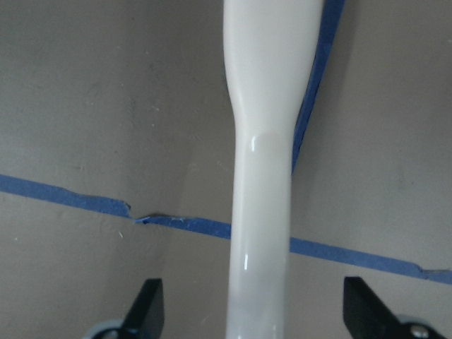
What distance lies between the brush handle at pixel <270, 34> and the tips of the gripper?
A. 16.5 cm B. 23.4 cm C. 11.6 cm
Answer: C.
